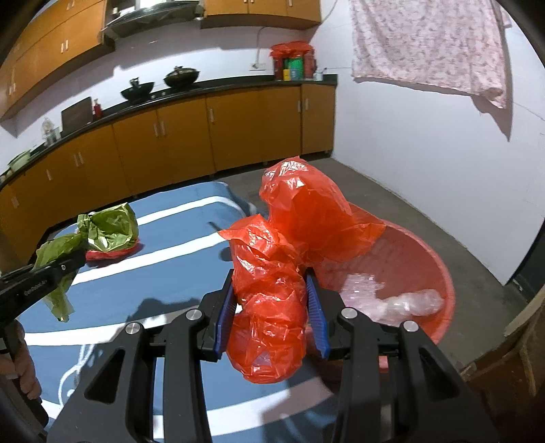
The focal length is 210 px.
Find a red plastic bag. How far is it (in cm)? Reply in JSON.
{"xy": [267, 345], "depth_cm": 7.9}
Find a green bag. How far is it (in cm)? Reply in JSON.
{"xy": [110, 229], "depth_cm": 15.3}
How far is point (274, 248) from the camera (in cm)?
10.1
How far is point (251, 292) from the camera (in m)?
0.095
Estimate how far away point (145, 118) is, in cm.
119.7
